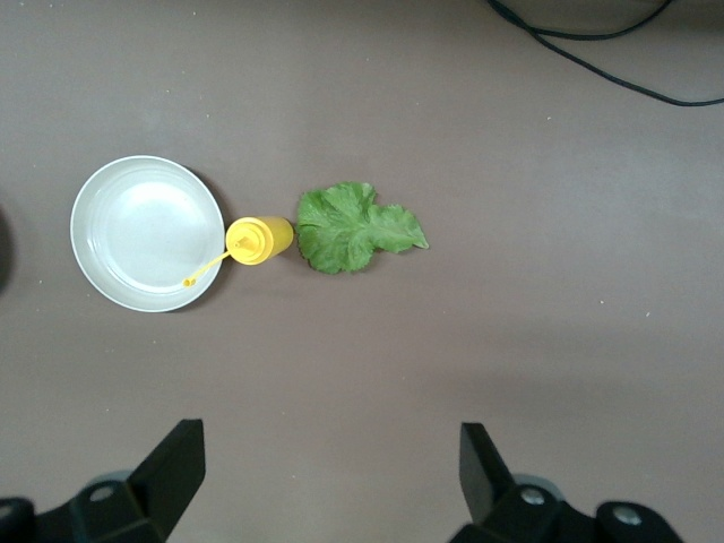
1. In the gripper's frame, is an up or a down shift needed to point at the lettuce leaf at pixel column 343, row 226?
up
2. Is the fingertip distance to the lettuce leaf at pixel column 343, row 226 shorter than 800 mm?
yes
